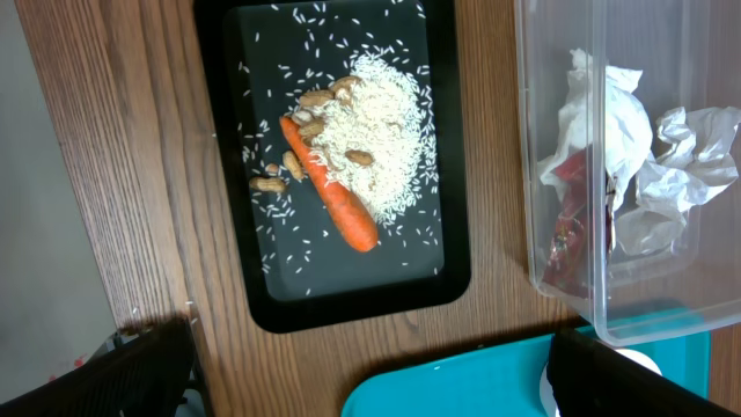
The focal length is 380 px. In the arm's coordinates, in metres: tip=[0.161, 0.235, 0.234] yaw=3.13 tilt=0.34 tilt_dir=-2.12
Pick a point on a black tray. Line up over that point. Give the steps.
Black tray: pixel (351, 285)
Where the gripper would land: (321, 204)
Error right in the picture ≈ 0.026 m
Error up in the picture ≈ -0.077 m
Picture right, in the arm's axes = (cos(yaw), sin(yaw)) = (cos(3.13), sin(3.13)) = (-1.000, 0.012)
Picture up, in the arm's axes = (-sin(yaw), cos(yaw)) = (-0.012, -1.000)
Move = error right × picture right + error up × picture up = 0.026 × (-1.000, 0.012) + (-0.077) × (-0.012, -1.000) = (-0.025, 0.077) m
New position = tip + move = (0.161, 0.235) + (-0.025, 0.077) = (0.136, 0.312) m
Distance to move = √((-0.025)² + 0.077²) = 0.081 m
Already lined up (within 0.02 m)? 0.081 ≥ 0.02, so no
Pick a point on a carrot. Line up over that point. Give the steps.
Carrot: pixel (353, 221)
Where the gripper would land: (321, 204)
Error right in the picture ≈ 0.025 m
Error up in the picture ≈ -0.013 m
Picture right, in the arm's axes = (cos(yaw), sin(yaw)) = (cos(3.13), sin(3.13)) = (-1.000, 0.012)
Picture up, in the arm's axes = (-sin(yaw), cos(yaw)) = (-0.012, -1.000)
Move = error right × picture right + error up × picture up = 0.025 × (-1.000, 0.012) + (-0.013) × (-0.012, -1.000) = (-0.025, 0.013) m
New position = tip + move = (0.161, 0.235) + (-0.025, 0.013) = (0.136, 0.248) m
Distance to move = √((-0.025)² + 0.013²) = 0.028 m
Already lined up (within 0.02 m)? 0.028 ≥ 0.02, so no
